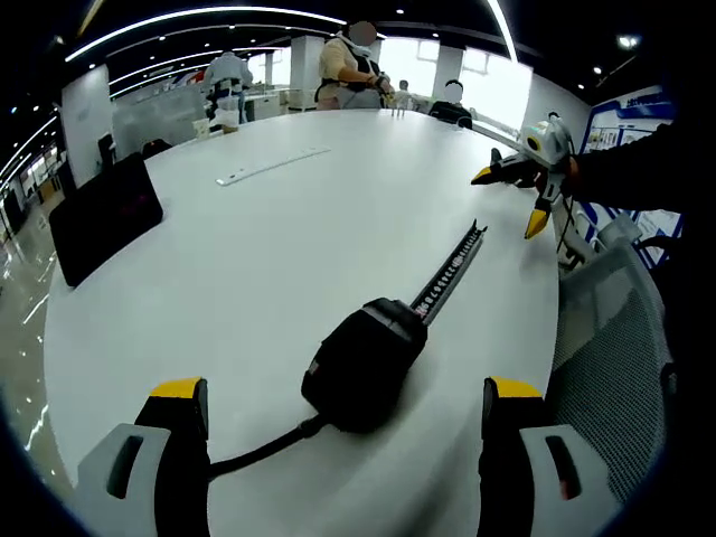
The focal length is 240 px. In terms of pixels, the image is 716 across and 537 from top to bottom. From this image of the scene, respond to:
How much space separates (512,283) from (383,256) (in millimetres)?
196

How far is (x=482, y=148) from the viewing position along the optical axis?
945mm

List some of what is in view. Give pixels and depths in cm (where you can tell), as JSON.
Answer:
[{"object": "mesh chair", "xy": [610, 358]}, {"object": "case", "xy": [364, 364], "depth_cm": 10.5}]

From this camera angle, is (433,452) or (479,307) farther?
(479,307)

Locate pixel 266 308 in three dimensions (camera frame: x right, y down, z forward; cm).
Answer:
(-8.6, 3.8, 22.6)

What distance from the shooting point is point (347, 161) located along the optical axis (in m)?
0.52

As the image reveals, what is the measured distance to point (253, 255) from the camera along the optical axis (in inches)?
10.84

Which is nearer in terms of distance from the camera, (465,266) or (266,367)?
(266,367)

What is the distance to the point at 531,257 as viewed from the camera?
33.5cm

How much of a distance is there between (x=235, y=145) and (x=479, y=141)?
1.28 m

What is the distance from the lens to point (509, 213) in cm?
44.6

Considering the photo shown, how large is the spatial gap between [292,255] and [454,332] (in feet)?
0.67

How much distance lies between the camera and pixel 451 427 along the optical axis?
0.16 metres

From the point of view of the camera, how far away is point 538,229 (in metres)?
0.26

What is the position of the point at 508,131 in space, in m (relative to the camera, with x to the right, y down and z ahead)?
(3.124, -2.776, 3.328)

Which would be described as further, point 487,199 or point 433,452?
point 487,199

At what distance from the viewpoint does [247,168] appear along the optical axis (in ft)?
1.52

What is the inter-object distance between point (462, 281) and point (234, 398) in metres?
0.28
